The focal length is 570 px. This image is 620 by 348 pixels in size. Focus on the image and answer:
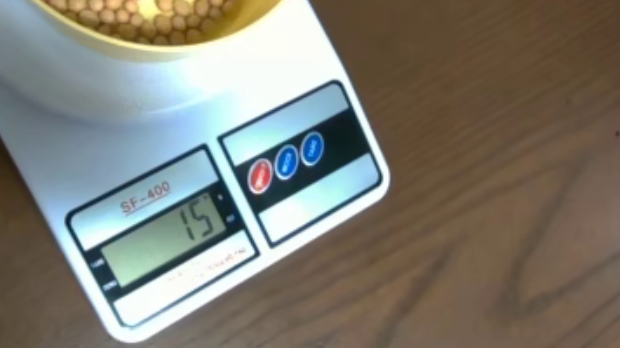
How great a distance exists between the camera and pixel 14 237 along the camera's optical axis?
224 millimetres

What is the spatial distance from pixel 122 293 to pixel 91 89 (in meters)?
0.083

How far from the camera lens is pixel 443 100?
32.3 centimetres

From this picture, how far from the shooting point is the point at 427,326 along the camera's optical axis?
11.63 inches

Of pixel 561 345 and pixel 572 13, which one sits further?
pixel 572 13

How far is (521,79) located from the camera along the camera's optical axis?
13.64 inches

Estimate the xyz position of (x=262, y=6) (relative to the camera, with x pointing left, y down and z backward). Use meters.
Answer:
(0.018, -0.062, -0.211)

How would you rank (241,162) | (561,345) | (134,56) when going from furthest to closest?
(561,345), (241,162), (134,56)

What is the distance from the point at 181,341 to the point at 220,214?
6.0 centimetres

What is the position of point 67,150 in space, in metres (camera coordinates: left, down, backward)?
(0.098, -0.010, -0.217)

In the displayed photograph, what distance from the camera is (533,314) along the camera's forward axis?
32.2cm

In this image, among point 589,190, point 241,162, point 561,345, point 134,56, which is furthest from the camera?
point 589,190

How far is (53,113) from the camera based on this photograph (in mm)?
216

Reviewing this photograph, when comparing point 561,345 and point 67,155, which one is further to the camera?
point 561,345

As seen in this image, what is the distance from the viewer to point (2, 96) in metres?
0.210

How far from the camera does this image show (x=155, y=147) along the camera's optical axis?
233 millimetres

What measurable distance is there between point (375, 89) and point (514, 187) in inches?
3.86

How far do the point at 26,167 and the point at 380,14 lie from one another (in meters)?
0.199

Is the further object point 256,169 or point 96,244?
point 256,169

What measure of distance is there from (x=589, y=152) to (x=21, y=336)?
325 millimetres

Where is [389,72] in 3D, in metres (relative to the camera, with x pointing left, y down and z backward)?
(-0.040, -0.054, -0.312)

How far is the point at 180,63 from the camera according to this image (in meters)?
0.223

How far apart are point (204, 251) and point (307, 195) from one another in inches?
2.15
